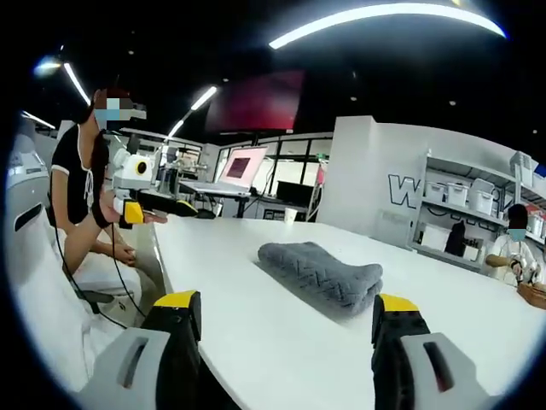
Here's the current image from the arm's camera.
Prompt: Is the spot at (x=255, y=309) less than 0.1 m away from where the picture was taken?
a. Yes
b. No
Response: b

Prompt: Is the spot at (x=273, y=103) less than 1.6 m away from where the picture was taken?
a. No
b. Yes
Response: b

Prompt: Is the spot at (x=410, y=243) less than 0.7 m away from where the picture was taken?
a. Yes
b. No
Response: b

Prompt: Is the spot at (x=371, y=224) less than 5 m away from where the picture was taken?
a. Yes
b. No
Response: a

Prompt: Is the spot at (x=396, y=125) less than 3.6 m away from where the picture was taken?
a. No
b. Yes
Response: b

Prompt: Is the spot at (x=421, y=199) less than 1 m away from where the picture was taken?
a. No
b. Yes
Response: a

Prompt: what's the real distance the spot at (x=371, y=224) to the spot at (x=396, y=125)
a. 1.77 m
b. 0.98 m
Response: a

